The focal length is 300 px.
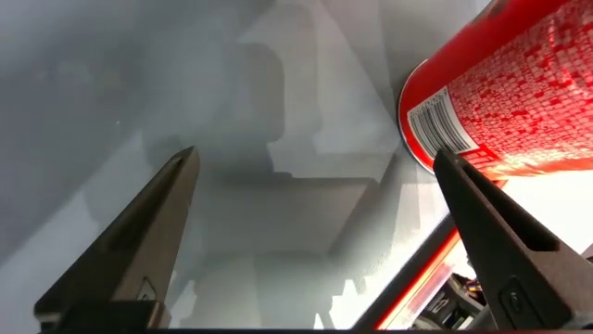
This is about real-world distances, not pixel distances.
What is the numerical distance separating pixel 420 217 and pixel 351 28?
0.336 feet

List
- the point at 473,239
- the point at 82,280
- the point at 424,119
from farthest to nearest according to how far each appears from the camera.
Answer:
the point at 424,119, the point at 473,239, the point at 82,280

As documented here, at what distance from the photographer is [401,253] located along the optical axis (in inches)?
5.78

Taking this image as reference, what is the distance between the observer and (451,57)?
0.374ft

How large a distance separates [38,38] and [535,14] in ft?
0.680

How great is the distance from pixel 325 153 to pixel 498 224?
0.266 feet

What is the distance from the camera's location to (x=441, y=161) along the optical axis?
124 mm

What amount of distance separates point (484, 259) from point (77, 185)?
0.171 metres

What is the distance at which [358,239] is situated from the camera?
0.146 metres

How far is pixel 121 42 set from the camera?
15.3cm

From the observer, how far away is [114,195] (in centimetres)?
14.5

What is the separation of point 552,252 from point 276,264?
103 mm

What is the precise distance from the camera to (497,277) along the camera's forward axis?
86mm

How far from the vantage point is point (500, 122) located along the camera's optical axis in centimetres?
9.8

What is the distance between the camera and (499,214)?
3.71 inches

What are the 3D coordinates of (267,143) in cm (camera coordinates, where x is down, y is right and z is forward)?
(-1.3, -1.4, 15.0)

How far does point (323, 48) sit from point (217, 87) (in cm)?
5.8

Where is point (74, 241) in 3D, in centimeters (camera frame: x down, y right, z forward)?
(3.3, -10.4, 14.2)

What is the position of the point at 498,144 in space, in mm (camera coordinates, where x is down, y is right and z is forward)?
(-9, 70, 103)

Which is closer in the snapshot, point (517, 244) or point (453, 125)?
point (517, 244)

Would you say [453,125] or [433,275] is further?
[433,275]

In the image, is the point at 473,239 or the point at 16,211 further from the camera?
the point at 16,211

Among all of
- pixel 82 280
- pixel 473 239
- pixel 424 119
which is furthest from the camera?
pixel 424 119
